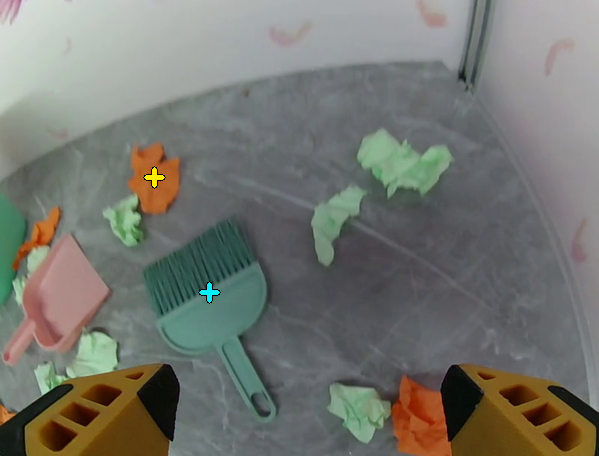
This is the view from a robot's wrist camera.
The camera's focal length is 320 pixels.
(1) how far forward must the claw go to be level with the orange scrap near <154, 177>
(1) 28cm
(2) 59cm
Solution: (1) 28cm
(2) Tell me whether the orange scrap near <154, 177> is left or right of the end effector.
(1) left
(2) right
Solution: (1) left
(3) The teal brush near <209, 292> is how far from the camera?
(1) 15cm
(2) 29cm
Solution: (2) 29cm
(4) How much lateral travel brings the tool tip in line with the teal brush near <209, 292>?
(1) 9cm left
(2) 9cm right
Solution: (1) 9cm left
